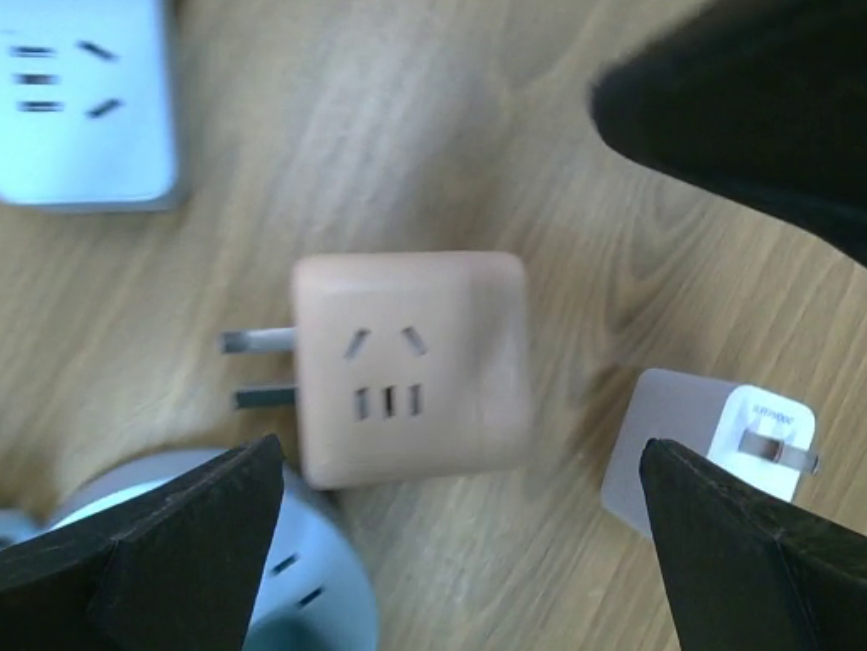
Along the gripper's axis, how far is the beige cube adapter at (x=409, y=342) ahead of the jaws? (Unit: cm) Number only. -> 2.5
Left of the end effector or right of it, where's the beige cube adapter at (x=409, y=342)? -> left
